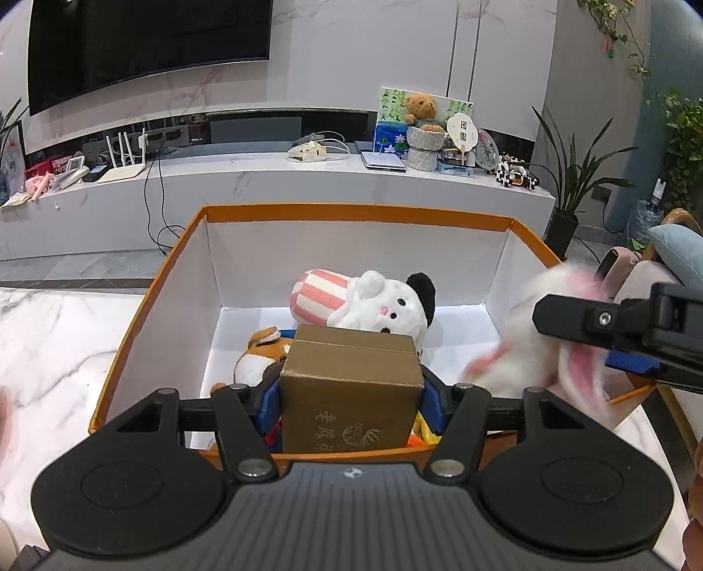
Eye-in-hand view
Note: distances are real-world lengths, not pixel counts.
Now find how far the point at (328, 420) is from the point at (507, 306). Roughly 25.3 centimetres.
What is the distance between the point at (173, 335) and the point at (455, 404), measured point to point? I'd say 17.6 centimetres.
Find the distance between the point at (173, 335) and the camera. 19.1 centimetres.
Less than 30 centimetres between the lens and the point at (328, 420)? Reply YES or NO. YES
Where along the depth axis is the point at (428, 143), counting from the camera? It's about 109.5 centimetres away.
